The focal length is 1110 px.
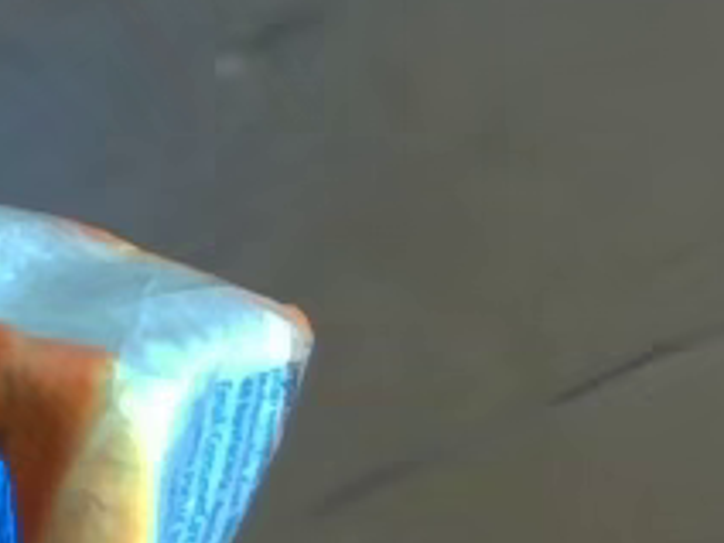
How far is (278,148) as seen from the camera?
0.696 ft

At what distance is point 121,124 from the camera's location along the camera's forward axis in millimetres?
210

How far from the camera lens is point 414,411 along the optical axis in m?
0.242

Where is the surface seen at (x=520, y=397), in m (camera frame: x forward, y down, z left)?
(0.240, 0.026, -0.031)

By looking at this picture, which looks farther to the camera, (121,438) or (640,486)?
(640,486)

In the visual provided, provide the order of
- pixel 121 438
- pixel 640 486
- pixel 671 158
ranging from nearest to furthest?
pixel 121 438, pixel 671 158, pixel 640 486

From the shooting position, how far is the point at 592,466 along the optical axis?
0.816 ft

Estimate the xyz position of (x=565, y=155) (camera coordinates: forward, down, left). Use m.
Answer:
(0.212, -0.021, -0.035)

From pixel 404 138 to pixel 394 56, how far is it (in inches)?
0.62

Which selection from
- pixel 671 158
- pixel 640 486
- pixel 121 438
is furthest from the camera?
pixel 640 486

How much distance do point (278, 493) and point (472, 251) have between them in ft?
0.247

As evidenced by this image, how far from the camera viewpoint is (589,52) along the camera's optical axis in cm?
20.3

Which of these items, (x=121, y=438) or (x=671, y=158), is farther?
(x=671, y=158)

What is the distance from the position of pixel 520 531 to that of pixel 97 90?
0.135 meters

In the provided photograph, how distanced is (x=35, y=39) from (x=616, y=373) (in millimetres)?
131

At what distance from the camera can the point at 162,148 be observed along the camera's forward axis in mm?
212

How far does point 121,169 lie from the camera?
214 millimetres

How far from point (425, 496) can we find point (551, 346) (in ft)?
0.154

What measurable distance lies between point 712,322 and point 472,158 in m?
0.057

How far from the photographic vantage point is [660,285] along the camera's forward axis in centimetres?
22.6

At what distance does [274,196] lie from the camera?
21.7 centimetres

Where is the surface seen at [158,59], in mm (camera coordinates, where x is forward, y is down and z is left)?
(203, -39, 37)
